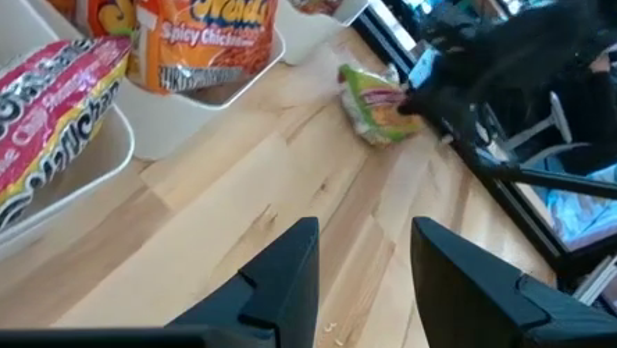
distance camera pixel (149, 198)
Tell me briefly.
Roughly 12.2 inches from the viewpoint.
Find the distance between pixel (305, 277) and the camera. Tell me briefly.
It's roughly 3.1 inches from the lens.
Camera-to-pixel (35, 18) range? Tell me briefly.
It's 8.7 inches away.
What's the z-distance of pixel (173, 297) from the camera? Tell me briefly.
That's 11.3 inches.
